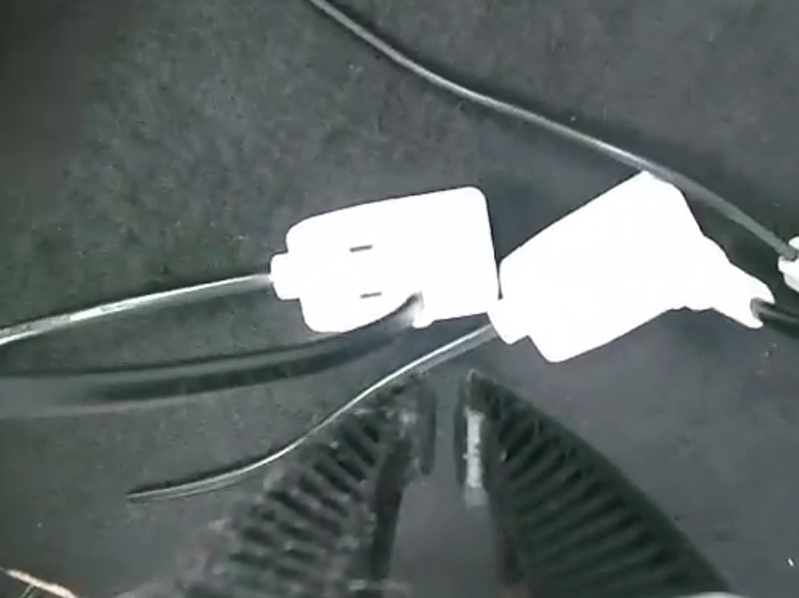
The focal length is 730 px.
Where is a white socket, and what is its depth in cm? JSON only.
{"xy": [390, 260], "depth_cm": 17.7}
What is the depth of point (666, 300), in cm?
17.4
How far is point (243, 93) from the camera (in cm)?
17.9
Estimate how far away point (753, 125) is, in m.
0.181
